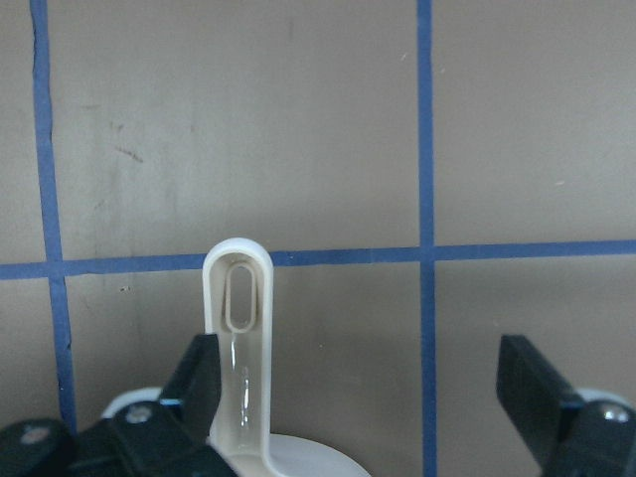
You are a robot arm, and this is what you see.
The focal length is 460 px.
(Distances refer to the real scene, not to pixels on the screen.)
How much is the distance from the spot at pixel (x=214, y=451) to the spot at pixel (x=130, y=211)?
=> 0.231 m
In this picture, how far from the camera is the spot at pixel (x=575, y=152)?
=> 0.303 m
Is the spot at pixel (x=214, y=451) more in the foreground than the spot at pixel (x=401, y=113)?
=> yep
Depth reading at the spot at pixel (x=277, y=43)?
=> 0.291 m
